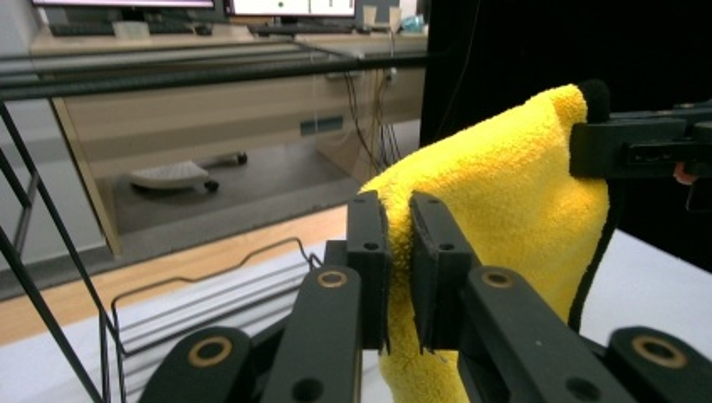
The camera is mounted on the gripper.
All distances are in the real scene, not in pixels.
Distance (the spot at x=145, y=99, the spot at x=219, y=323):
113.0 cm
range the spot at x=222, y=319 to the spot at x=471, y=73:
136.8 cm
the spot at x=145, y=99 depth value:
122.8 cm
